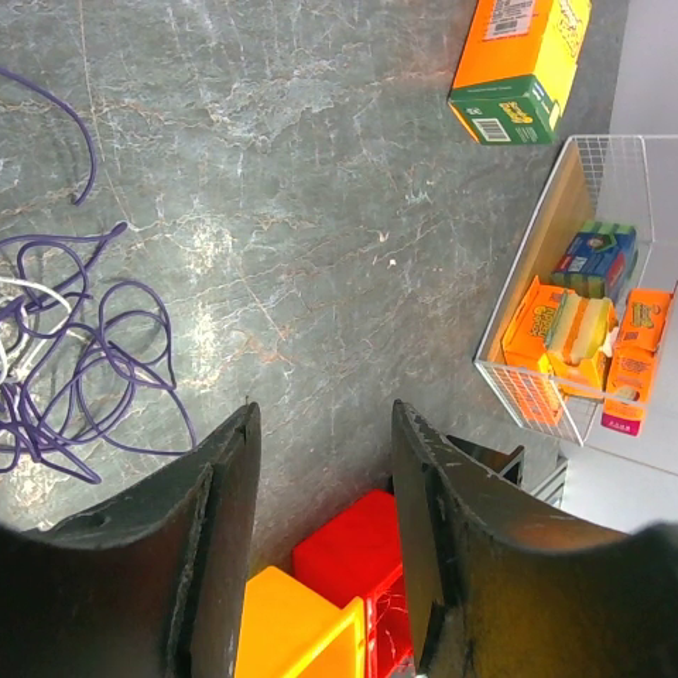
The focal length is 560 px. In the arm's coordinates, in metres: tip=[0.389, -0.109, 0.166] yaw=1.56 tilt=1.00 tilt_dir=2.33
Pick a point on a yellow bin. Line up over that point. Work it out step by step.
Yellow bin: pixel (297, 634)
Where the gripper would land: (72, 330)
Offset right in the picture: about 0.087 m
Offset up in the picture: about -0.193 m
Picture right, in the arm's axes = (cos(yaw), sin(yaw)) = (cos(1.56), sin(1.56)) = (0.011, 1.000)
Picture up, in the arm's axes = (-sin(yaw), cos(yaw)) = (-1.000, 0.011)
Move = offset right * picture right + offset up * picture up = 0.087 * (0.011, 1.000) + (-0.193) * (-1.000, 0.011) = (0.194, 0.085) m
Goal = tip + move = (0.389, -0.109) + (0.194, 0.085) = (0.583, -0.024) m
Distance to move = sqrt(0.194^2 + 0.085^2) = 0.212 m
Lined up before moving (within 0.02 m)? 0.212 >= 0.02, so no
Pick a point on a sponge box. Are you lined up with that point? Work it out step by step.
Sponge box: pixel (513, 81)
Where the gripper would land: (72, 330)
Offset right in the picture: about 0.317 m
Offset up in the picture: about 0.143 m
Picture right, in the arm's axes = (cos(yaw), sin(yaw)) = (cos(1.56), sin(1.56)) = (0.011, 1.000)
Picture up, in the arm's axes = (-sin(yaw), cos(yaw)) = (-1.000, 0.011)
Move = offset right * picture right + offset up * picture up = 0.317 * (0.011, 1.000) + 0.143 * (-1.000, 0.011) = (-0.140, 0.319) m
Goal = tip + move = (0.389, -0.109) + (-0.140, 0.319) = (0.249, 0.210) m
Distance to move = sqrt((-0.140)^2 + 0.319^2) = 0.348 m
Lined up (within 0.02 m)? 0.348 >= 0.02, so no
